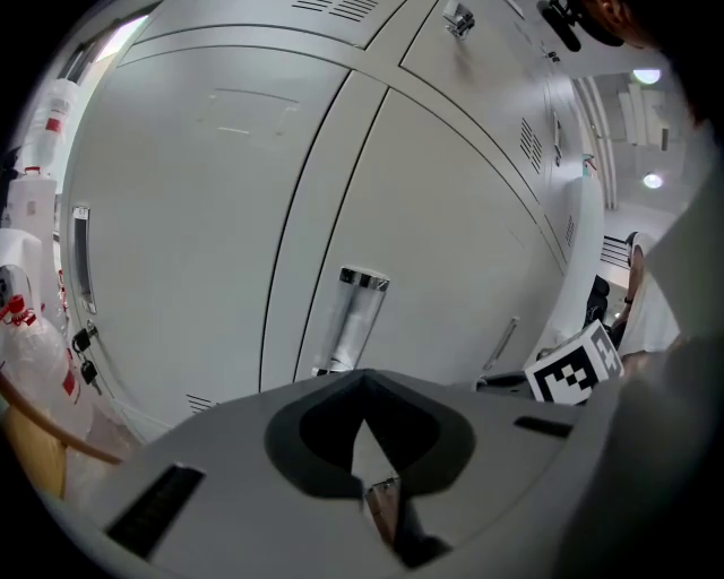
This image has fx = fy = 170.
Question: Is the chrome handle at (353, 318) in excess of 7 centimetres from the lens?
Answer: yes

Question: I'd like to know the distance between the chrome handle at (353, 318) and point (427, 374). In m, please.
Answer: 0.136

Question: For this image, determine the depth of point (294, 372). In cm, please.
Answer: 13.5

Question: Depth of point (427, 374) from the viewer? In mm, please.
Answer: 194

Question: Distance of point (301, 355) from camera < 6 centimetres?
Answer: no

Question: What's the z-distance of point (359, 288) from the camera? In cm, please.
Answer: 12.7

